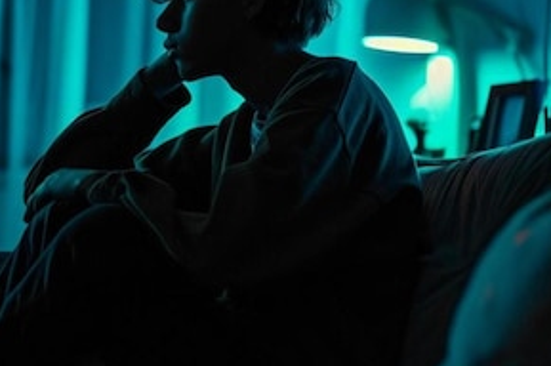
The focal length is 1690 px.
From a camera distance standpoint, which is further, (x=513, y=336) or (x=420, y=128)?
(x=420, y=128)

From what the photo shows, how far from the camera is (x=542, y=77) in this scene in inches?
149

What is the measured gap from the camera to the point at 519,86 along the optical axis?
11.7 feet

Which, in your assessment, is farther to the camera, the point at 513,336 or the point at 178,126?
the point at 178,126

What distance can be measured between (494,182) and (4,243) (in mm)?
2823

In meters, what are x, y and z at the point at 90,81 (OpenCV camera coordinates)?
(-0.52, -0.29, 4.73)

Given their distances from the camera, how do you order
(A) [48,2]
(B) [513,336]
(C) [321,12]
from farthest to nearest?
1. (A) [48,2]
2. (C) [321,12]
3. (B) [513,336]

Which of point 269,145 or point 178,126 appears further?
point 178,126

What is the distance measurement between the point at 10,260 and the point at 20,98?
2532 mm

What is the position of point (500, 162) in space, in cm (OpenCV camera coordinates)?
(28, -2, 210)

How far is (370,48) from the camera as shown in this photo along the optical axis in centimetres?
419

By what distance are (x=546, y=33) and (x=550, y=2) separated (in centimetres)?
7

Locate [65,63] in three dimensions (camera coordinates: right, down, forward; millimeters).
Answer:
(-576, -327, 4611)

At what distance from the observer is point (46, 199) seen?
2.23 m

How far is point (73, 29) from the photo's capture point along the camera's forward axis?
15.2 ft

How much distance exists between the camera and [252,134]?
7.56ft

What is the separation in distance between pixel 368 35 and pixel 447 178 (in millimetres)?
1858

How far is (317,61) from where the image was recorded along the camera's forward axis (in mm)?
2196

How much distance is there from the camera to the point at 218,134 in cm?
238

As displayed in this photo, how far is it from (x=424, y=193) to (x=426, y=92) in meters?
1.78

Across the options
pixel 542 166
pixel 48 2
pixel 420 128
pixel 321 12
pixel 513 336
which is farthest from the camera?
pixel 48 2

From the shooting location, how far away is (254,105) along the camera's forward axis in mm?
2330

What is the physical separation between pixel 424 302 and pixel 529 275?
0.92 m
